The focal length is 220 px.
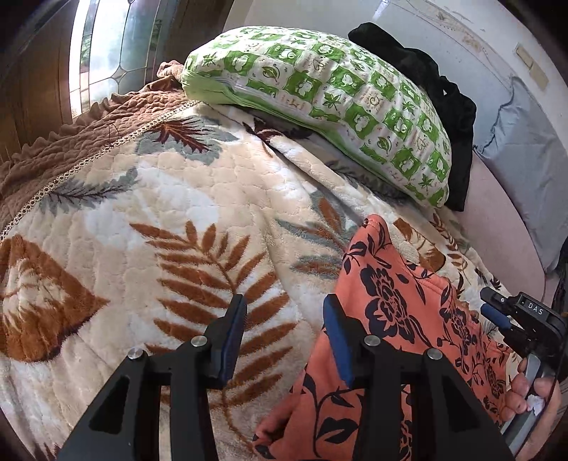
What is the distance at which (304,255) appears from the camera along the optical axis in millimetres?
208

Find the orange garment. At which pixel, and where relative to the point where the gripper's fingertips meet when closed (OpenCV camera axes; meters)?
(387,301), offset (0.090, 0.015, 0.039)

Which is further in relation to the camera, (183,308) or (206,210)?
(206,210)

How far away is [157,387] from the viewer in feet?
0.200

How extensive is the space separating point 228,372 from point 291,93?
30.7 centimetres

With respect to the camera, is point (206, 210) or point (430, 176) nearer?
point (206, 210)

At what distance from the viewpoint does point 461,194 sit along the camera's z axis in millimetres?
350

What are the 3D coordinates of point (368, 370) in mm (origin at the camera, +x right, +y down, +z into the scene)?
(30, 45, 64)

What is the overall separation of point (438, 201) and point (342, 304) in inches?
11.11

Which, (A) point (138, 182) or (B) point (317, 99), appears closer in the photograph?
(A) point (138, 182)

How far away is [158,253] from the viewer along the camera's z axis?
15.4 centimetres

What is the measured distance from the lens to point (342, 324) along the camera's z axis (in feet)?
0.292

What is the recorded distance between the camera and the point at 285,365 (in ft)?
0.471

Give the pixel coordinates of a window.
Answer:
[103,45]

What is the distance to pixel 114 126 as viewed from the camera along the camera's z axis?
0.205m

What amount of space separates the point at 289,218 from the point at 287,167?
0.080 metres

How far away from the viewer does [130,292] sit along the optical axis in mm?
127

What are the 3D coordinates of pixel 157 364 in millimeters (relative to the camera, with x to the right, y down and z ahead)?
(-48, 46, 63)

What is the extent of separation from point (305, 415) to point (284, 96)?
33.7 centimetres

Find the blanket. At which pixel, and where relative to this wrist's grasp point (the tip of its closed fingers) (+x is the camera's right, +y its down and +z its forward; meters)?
(149, 220), offset (-0.119, -0.056, 0.036)

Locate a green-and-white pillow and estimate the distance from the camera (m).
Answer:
[319, 103], 0.251 m
